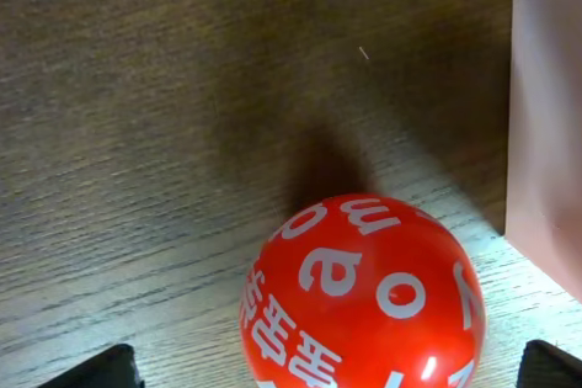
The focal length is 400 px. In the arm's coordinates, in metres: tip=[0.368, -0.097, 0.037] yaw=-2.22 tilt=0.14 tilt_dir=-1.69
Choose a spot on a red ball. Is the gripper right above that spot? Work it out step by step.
Red ball: pixel (363, 313)
Where the gripper would land: (329, 364)
Error right in the picture: about 0.006 m
Error up in the picture: about 0.021 m
Picture right, in the arm's axes = (cos(yaw), sin(yaw)) = (cos(-2.22), sin(-2.22)) = (-0.605, -0.797)
Picture up, in the arm's axes = (-sin(yaw), cos(yaw)) = (0.797, -0.605)
Move = error right * picture right + error up * picture up = 0.006 * (-0.605, -0.797) + 0.021 * (0.797, -0.605) = (0.013, -0.017) m
Target = tip + move = (0.368, -0.097) + (0.013, -0.017) = (0.381, -0.114) m
Length of the move = sqrt(0.013^2 + (-0.017)^2) = 0.021 m
Lined up (within 0.02 m)? 0.021 >= 0.02, so no
